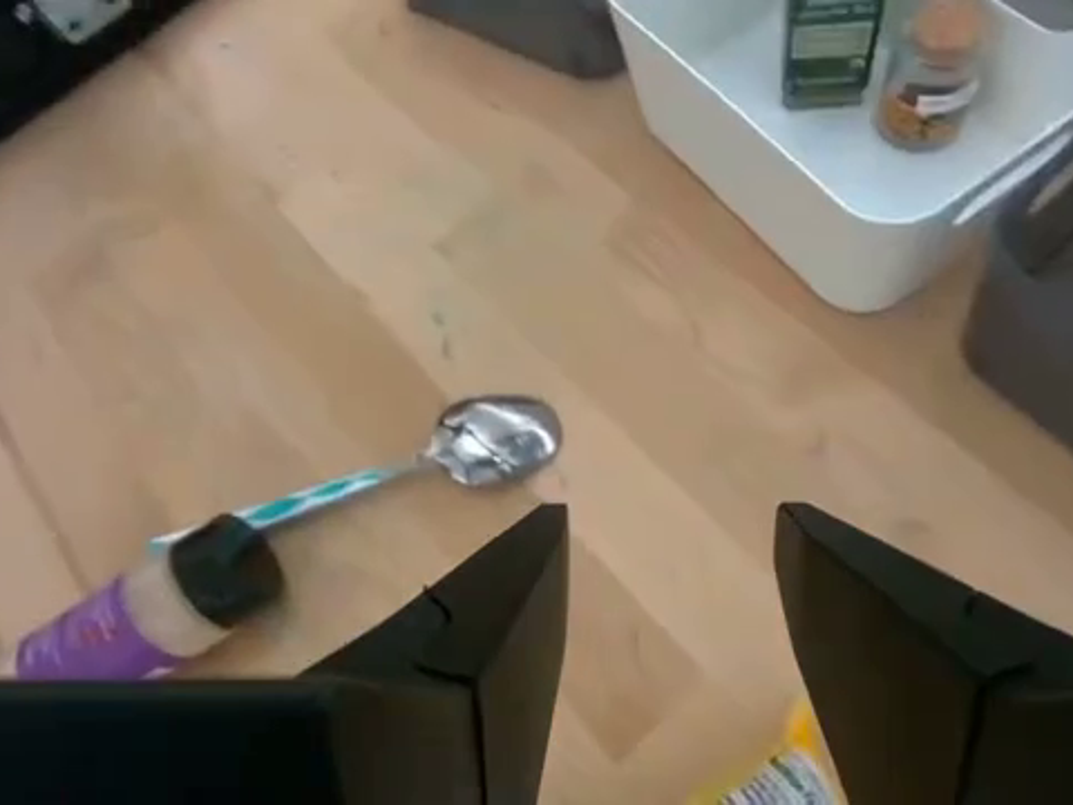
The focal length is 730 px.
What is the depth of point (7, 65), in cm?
46.4
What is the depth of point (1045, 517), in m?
0.281
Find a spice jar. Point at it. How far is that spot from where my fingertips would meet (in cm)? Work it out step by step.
Where the fingertips would meet: pixel (670, 531), depth ≈ 10.9 cm
Spice jar: pixel (933, 81), depth ≈ 31.4 cm
Forward = object depth - fingertip depth = 31.4 - 10.9 = 20.5 cm
Right of the fingertips ≈ 13.5 cm
Down from the fingertips ≈ -16.1 cm
Distance = sqrt(forward^2 + right^2 + down^2) = sqrt(20.5^2 + 13.5^2 + (-16.1)^2) = 29.4 cm
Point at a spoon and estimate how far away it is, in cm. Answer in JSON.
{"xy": [495, 443], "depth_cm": 32.7}
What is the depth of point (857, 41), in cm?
33.1
